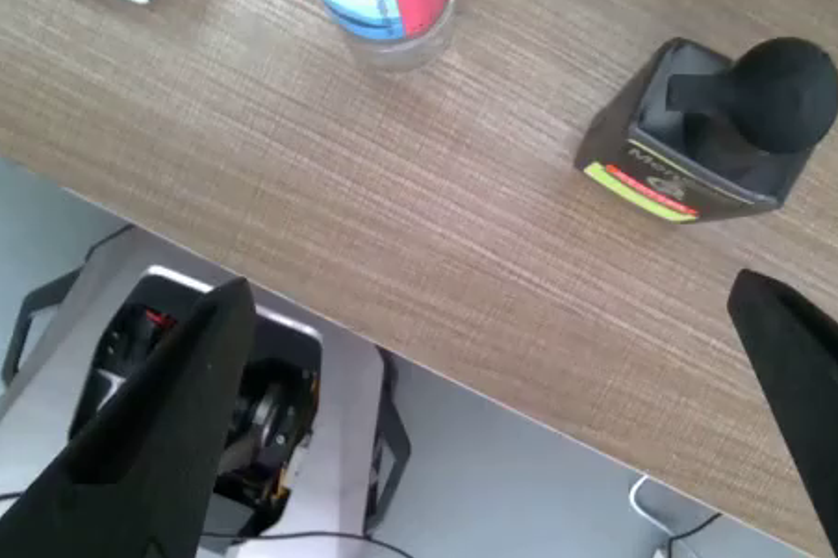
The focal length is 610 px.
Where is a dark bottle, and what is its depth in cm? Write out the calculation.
Position in the image: (699, 141)
Edge pixels: (639, 71), (799, 172)
Size in pixels = √((799 − 639)² + (172 − 71)²) = 189 px
Physical size ≈ 6.3 cm
Distance = focal length × physical size / size in pixels = 610 × 6.3 / 189 = 20.3 cm
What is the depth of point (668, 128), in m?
0.203
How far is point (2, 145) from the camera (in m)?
0.302
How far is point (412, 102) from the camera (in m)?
0.300
